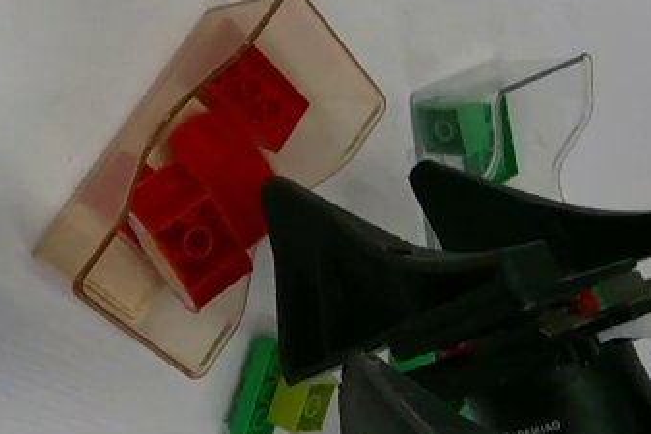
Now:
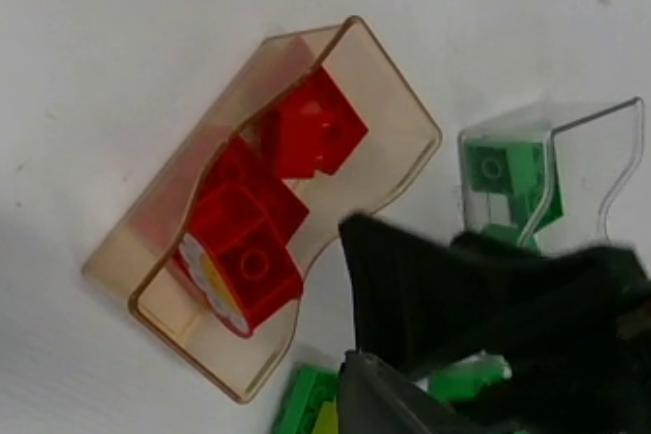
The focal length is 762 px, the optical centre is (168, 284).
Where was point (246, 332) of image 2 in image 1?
[194, 309]
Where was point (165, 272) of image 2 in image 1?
[112, 252]
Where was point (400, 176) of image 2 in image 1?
[347, 144]
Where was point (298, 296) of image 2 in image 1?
[248, 271]
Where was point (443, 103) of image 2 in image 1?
[392, 66]
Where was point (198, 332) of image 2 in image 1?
[153, 308]
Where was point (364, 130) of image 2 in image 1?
[305, 104]
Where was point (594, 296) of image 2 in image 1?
moved
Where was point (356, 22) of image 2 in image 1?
out of view
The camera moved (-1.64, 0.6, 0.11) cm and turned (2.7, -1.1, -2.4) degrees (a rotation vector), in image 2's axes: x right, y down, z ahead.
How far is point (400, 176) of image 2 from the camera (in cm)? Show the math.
Match in image 1: (347, 144)
Lens distortion: small
With the camera's turn undone = (347, 144) rotated by (-2.7, 1.1, 2.4) degrees = (366, 188)
Shift in x = 366 - 400 = -34 px
Pixels from centre = 366 - 168 = 198 px
Depth = (focal length · move right - pixels from centre · move ahead) / shift = (762 · (-1.64) - 198 · 0.11) / (-34) = (-1249.68 - 21.78) / (-34) = -1271.46 / (-34) = 37.4 cm
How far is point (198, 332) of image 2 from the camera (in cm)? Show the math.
Match in image 1: (153, 308)
Lens distortion: small
With the camera's turn undone = (153, 308) rotated by (-2.7, 1.1, 2.4) degrees = (166, 344)
Shift in x = 166 - 198 = -32 px
Pixels from centre = 166 - 168 = -2 px
Depth = (focal length · move right - pixels from centre · move ahead) / shift = (762 · (-1.64) - (-2) · 0.11) / (-32) = (-1249.68 - (-0.22)) / (-32) = -1249.46 / (-32) = 39.0 cm
